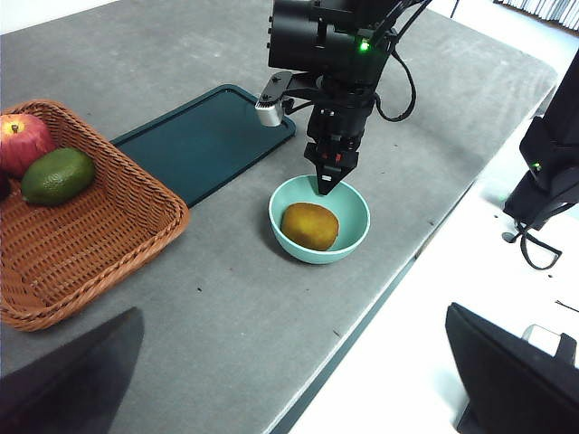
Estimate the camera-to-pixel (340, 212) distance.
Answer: 0.523 m
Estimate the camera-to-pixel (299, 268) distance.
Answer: 0.491 m
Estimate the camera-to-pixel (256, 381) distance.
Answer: 0.402 m
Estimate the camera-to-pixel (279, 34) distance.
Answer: 0.378 m
